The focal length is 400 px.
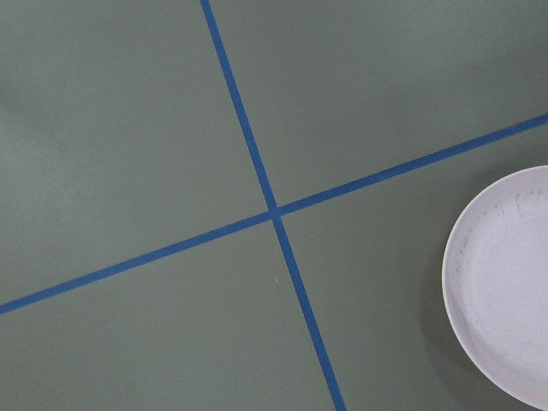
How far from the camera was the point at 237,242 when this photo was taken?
427mm

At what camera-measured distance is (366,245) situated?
1.361ft

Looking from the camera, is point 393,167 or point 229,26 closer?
point 393,167

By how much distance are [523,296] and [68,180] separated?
0.499 m

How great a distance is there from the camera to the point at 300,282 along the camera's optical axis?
1.362 feet

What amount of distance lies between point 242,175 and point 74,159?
0.650 ft

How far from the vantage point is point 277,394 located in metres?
0.401

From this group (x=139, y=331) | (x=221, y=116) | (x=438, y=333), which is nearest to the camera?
(x=438, y=333)

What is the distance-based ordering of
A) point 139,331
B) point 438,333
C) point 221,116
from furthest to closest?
point 221,116, point 139,331, point 438,333

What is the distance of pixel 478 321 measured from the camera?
0.389m

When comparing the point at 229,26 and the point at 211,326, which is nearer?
the point at 211,326

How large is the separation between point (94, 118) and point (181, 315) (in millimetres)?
248

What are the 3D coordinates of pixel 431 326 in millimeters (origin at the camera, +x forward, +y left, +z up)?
(398, -157, -119)

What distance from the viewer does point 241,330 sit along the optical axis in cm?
41.3

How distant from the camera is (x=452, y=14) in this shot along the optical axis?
1.454 ft

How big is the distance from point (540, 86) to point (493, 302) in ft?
0.773

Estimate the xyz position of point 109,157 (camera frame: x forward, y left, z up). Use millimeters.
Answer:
(455, 189, 57)

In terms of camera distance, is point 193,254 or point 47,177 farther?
point 47,177

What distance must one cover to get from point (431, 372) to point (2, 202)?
50.2 centimetres

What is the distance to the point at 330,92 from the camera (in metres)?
0.443

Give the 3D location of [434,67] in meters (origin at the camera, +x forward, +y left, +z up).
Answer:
(0.436, -0.176, 0.154)

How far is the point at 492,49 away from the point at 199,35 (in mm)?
330

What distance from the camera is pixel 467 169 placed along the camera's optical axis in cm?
41.8
